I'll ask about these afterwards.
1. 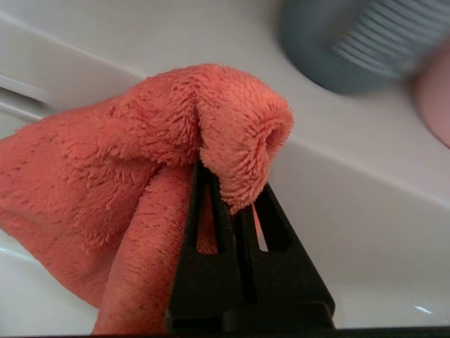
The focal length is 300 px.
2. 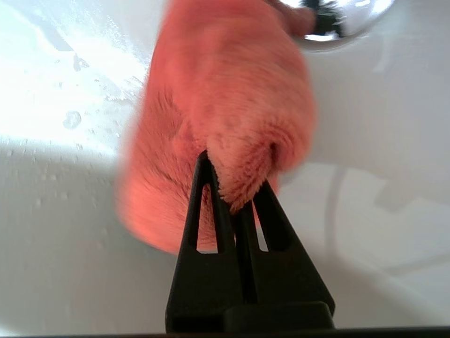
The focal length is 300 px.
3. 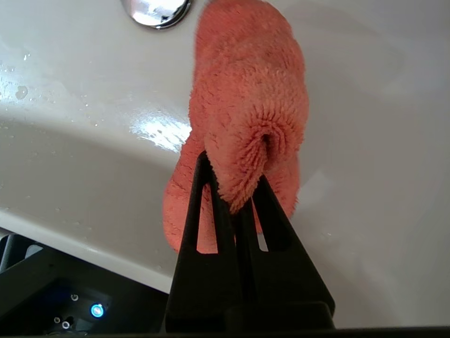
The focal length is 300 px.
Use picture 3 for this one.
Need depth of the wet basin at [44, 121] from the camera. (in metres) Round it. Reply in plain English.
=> It's roughly 0.30 m from the lens.
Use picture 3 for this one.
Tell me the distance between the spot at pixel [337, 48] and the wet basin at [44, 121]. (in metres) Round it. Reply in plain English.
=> Approximately 0.29 m.
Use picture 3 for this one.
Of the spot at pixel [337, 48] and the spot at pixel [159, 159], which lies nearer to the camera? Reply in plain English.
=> the spot at pixel [337, 48]
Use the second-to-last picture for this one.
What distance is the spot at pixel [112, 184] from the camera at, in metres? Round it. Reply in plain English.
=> 0.21 m.
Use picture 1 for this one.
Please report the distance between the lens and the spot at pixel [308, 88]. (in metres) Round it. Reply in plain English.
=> Close to 0.15 m.
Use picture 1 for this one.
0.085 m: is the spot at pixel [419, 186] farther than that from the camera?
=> yes
